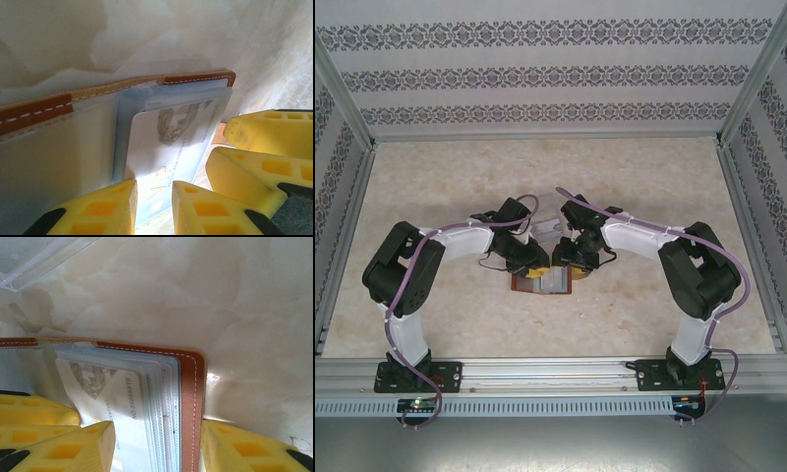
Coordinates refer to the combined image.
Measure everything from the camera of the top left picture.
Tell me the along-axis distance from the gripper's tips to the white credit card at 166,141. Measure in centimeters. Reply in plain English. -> The fingertips would come level with the white credit card at 166,141 after a forward move of 0.6 centimeters.
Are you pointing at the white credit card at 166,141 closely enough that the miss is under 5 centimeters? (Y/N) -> Y.
